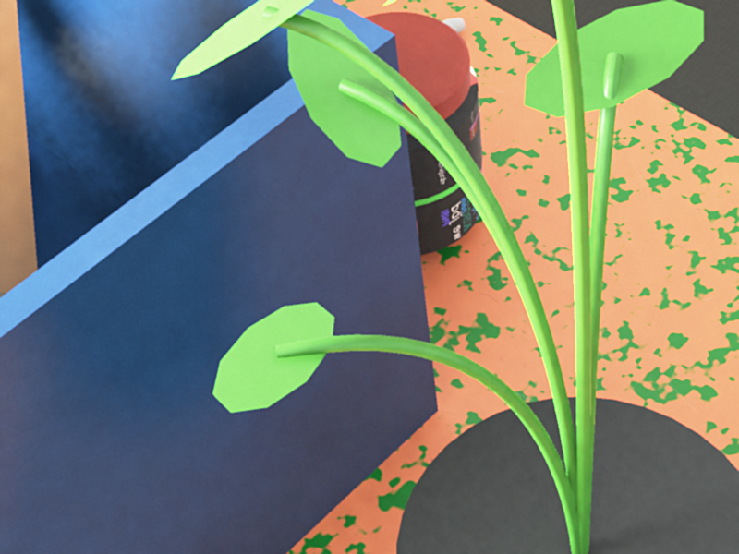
[request] what is distance of the surface at x=431, y=248 to the camera
(Unit: centimetres) Don't use digits.
[reply] sixty-eight centimetres
[request] what is distance of the surface at x=481, y=447 to the camera
(Unit: centimetres) Don't use digits.
[reply] forty-eight centimetres
[request] what is distance of the surface at x=382, y=24 to the camera
(Unit: centimetres) Don't use digits.
[reply] sixty-five centimetres
[request] what is distance of the surface at x=639, y=47 to the camera
(Unit: centimetres) Don't use digits.
[reply] thirty-four centimetres
[request] what is distance of the surface at x=333, y=299 to the camera
(Unit: centimetres) Don't use digits.
[reply] fifty-two centimetres
[request] what is distance of the surface at x=102, y=380 to the camera
(Unit: centimetres) Don't use digits.
[reply] forty-four centimetres
[request] Depth to the surface at x=667, y=412, please. (Unit: centimetres) Don't use digits.
[reply] sixty-two centimetres
[request] Estimate the true distance between the surface at x=667, y=412 and the surface at x=382, y=24. (Unit: centimetres) Don't use digits.
[reply] twenty-two centimetres
